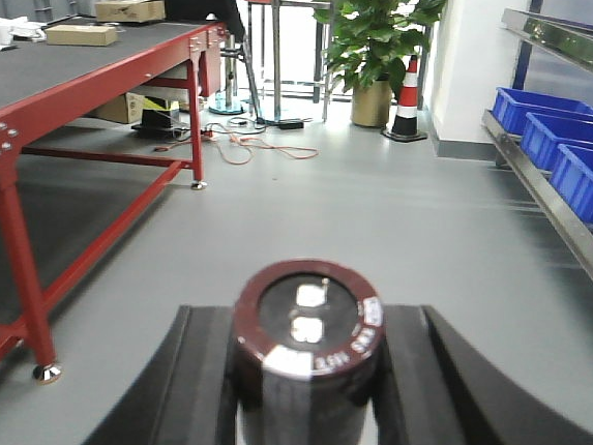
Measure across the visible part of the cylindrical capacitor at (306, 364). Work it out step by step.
Actual size ≈ 2.5 cm
Opposite edges: (236, 364), (376, 364)
Apparent size = 376 − 236 = 140 px
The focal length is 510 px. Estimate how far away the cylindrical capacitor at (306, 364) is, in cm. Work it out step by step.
Distance = focal length × actual size / apparent size = 510 × 2.5 / 140 = 9.1 cm
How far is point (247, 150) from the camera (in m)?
3.122
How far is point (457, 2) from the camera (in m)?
2.822
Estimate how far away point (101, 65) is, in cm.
171.0
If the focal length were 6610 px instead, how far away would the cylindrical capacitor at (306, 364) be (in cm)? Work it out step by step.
Distance = focal length × actual size / apparent size = 6610 × 2.5 / 140 = 118.0 cm
